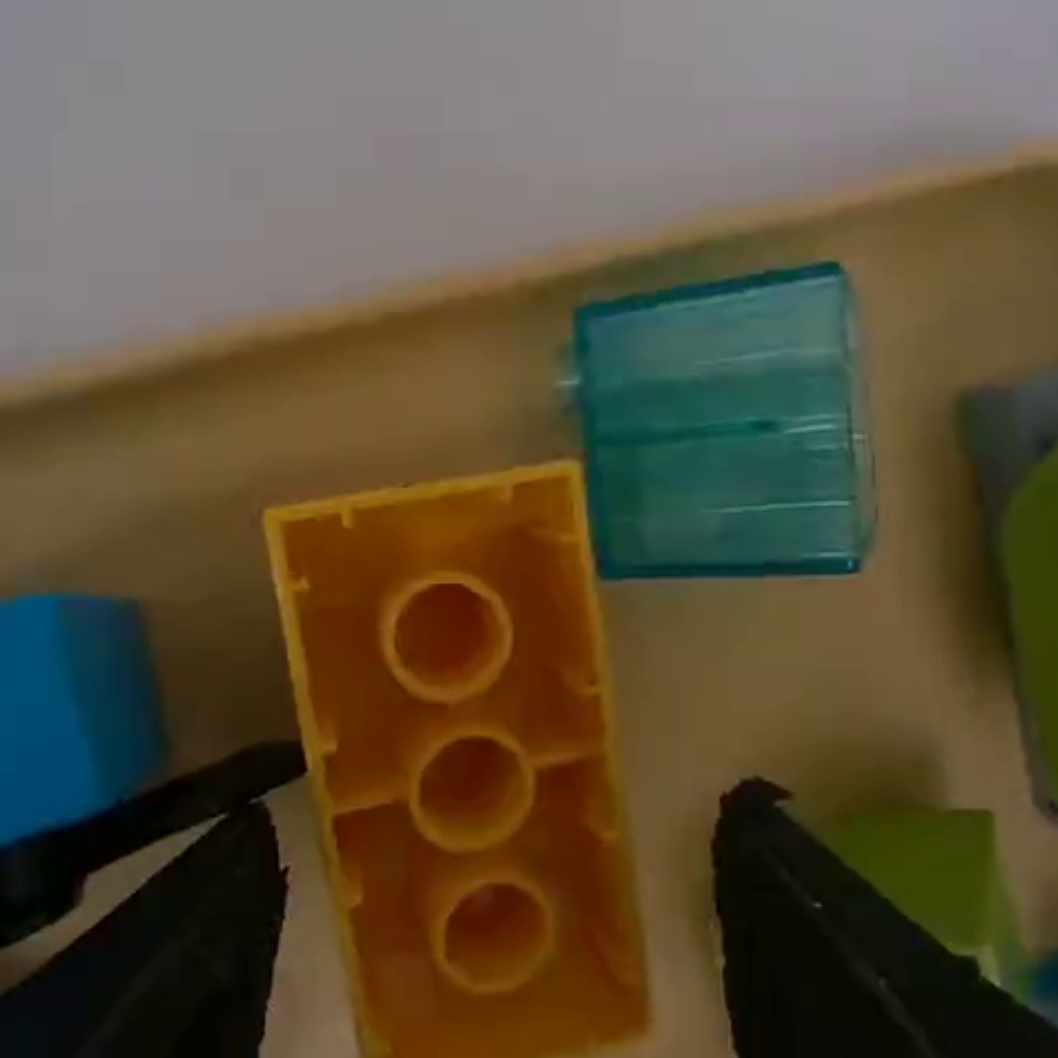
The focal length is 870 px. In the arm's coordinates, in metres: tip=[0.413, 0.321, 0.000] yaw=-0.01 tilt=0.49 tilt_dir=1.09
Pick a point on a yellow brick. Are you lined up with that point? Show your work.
Yellow brick: at (473, 758)
Going straight down, the gripper lands at: (502, 847)
Offset right in the picture ≈ -0.004 m
Offset up in the picture ≈ 0.012 m
Picture right, in the arm's axes = (cos(yaw), sin(yaw)) = (cos(-0.01), sin(-0.01)) = (1.000, -0.010)
Picture up, in the arm's axes = (-sin(yaw), cos(yaw)) = (0.010, 1.000)
Move = offset right × picture right + offset up × picture up = -0.004 × (1.000, -0.010) + 0.012 × (0.010, 1.000) = (-0.004, 0.012) m
Target = tip + move = (0.413, 0.321) + (-0.004, 0.012) = (0.409, 0.333) m
Length of the move = √((-0.004)² + 0.012²) = 0.013 m
Lined up (within 0.02 m)? 0.013 < 0.02, so yes
